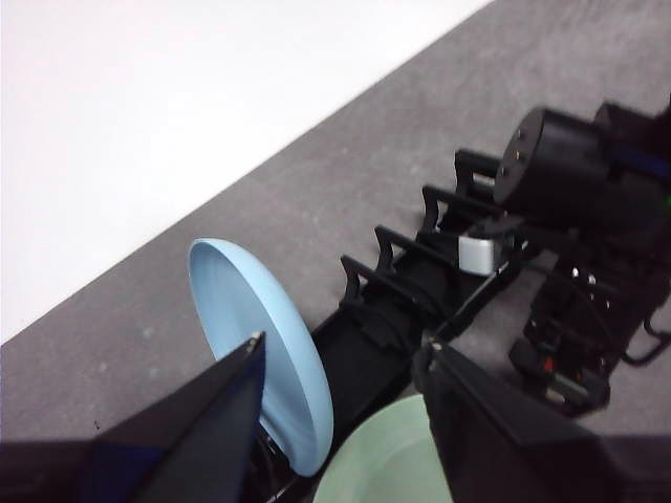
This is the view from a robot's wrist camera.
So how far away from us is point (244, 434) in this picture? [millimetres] It's roughly 108mm from the lens.
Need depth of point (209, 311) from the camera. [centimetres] The camera is 44.2cm from point (209, 311).
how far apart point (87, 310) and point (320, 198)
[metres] About 0.373m apart.
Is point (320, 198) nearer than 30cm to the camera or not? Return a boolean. False
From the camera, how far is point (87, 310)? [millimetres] 691mm from the camera.
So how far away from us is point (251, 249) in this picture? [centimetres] About 65.9cm from the camera.
